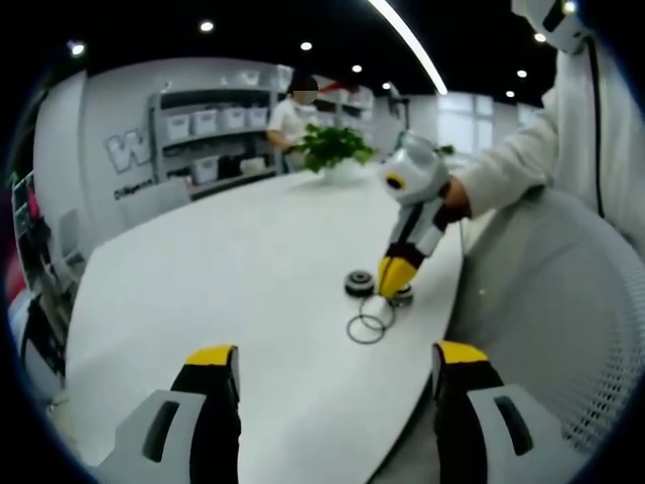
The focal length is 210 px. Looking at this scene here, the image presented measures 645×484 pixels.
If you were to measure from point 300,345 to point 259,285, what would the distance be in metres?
0.14

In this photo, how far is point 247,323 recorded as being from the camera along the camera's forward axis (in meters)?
0.25

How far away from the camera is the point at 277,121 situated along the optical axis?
149.2cm

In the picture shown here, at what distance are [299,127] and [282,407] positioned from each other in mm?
1797

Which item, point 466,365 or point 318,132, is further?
point 318,132

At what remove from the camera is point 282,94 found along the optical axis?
2196 mm

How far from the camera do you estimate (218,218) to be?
683mm

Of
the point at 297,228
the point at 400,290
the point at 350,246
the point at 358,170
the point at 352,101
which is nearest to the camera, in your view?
the point at 400,290

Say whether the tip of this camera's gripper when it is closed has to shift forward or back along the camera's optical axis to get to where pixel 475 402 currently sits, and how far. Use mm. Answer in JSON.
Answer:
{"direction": "back", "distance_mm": 69}

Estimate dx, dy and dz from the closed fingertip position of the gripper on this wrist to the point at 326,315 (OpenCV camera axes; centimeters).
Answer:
(-0.8, 2.8, 14.7)

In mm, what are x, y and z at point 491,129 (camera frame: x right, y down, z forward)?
(3443, -2505, 3081)

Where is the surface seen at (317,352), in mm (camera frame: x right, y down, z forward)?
(-13, 114, 213)

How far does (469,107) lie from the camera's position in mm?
3206

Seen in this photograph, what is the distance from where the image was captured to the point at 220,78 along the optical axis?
5.071ft

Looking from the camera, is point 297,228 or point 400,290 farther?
point 297,228

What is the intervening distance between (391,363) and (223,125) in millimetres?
2433

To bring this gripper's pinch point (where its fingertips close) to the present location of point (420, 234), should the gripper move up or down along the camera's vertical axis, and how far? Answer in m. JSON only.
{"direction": "up", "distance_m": 0.073}

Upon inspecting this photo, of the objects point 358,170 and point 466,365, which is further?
point 358,170

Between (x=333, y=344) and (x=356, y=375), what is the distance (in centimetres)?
4.8

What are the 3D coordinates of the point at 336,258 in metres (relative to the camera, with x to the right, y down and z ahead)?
(0.011, 0.021, 0.388)

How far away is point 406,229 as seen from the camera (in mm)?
271

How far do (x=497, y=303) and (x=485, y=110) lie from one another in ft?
16.92

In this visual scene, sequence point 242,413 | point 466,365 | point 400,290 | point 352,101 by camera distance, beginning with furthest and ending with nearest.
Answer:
point 352,101, point 400,290, point 242,413, point 466,365

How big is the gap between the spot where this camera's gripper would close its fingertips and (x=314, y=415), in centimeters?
9.7

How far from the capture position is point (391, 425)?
0.13 metres

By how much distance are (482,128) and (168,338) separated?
209.37 inches

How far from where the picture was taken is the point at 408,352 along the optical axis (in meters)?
0.20
